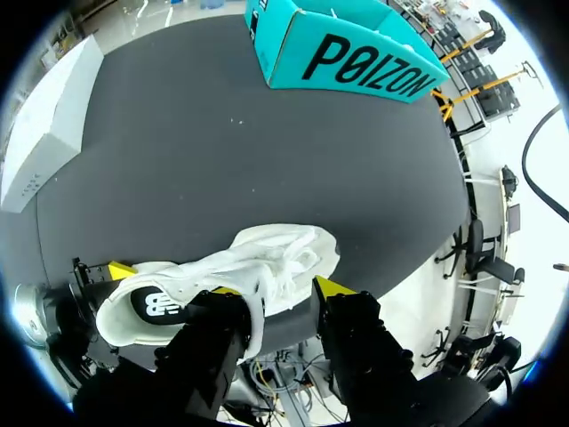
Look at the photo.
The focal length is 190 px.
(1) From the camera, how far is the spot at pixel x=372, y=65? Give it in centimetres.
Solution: About 22.3 cm from the camera.
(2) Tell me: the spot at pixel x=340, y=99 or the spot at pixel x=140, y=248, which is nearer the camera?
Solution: The spot at pixel x=140, y=248 is in front.
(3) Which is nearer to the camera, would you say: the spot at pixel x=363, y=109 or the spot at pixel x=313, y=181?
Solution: The spot at pixel x=313, y=181, by the look of it.
